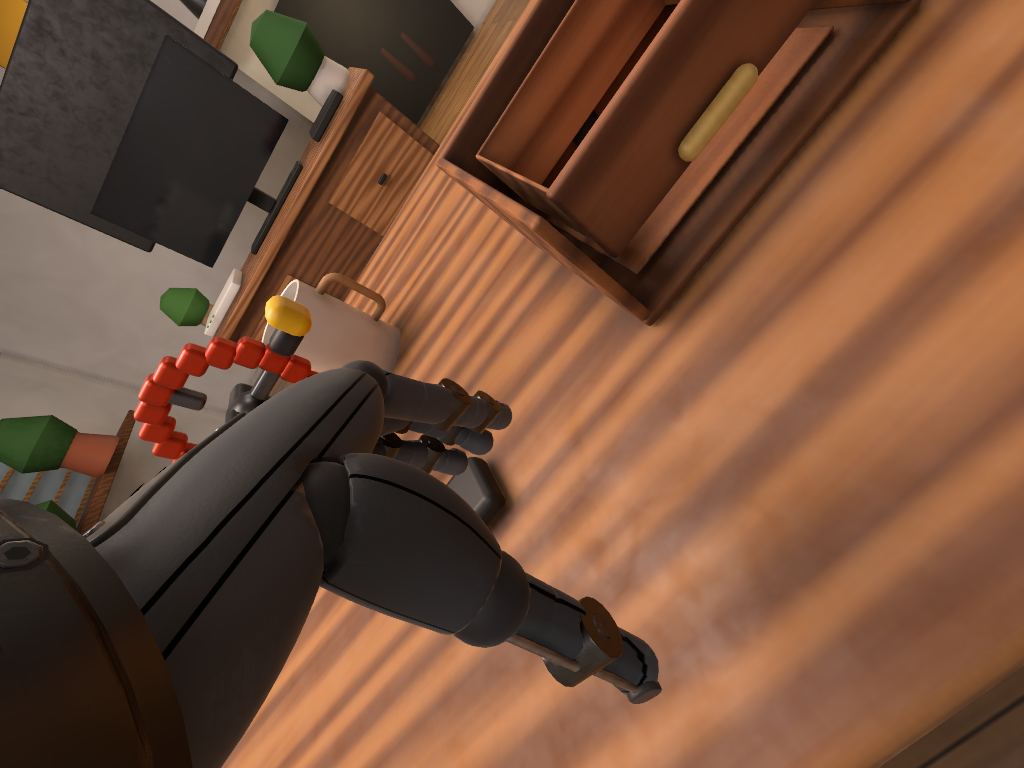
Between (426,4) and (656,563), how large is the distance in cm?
405.9

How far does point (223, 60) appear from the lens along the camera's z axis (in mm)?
1958

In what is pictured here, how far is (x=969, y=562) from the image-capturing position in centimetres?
16.1

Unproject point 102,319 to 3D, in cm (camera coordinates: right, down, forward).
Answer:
(-332.8, -52.4, 364.3)

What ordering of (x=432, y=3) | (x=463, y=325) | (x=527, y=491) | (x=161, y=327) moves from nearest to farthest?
(x=527, y=491)
(x=463, y=325)
(x=432, y=3)
(x=161, y=327)

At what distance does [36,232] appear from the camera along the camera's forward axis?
3199mm

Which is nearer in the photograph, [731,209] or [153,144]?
[731,209]

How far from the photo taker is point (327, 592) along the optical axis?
0.477m

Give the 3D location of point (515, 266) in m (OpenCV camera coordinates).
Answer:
(0.003, -0.115, 0.437)

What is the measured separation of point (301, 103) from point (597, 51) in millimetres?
3735

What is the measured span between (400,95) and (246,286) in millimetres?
2049

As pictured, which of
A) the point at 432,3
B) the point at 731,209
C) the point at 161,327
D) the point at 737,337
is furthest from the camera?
the point at 161,327

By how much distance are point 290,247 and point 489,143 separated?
7.657 feet

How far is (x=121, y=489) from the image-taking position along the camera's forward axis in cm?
321.7

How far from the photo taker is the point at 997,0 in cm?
21.7

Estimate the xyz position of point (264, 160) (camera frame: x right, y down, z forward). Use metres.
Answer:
(-1.219, -1.101, 2.207)

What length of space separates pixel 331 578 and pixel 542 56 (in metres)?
0.370

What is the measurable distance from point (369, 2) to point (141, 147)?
1947mm

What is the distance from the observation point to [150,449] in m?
3.628

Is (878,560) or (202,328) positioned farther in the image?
(202,328)

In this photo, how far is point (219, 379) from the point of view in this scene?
428.3 centimetres

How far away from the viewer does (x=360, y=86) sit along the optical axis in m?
2.034

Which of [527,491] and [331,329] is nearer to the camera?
[527,491]
